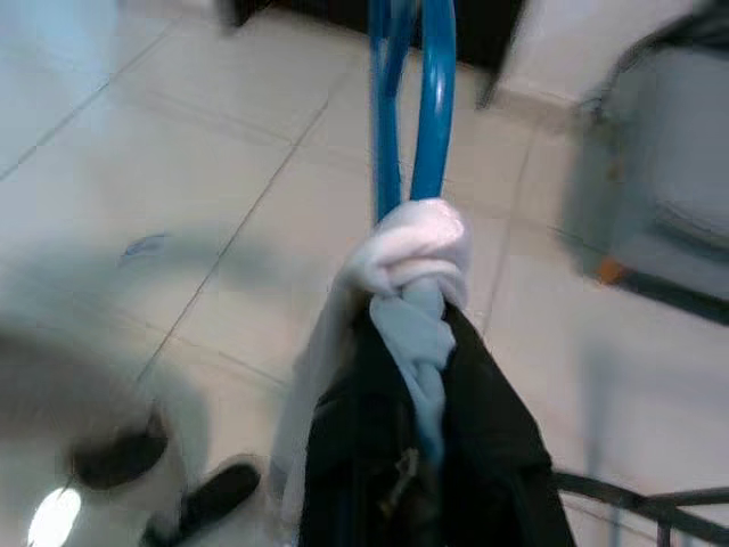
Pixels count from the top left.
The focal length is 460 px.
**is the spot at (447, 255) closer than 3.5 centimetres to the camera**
No

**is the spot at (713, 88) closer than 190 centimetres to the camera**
Yes

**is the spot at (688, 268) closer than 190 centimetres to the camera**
Yes

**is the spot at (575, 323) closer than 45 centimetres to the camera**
No

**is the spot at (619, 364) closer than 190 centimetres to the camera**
Yes

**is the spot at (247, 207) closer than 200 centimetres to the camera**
Yes

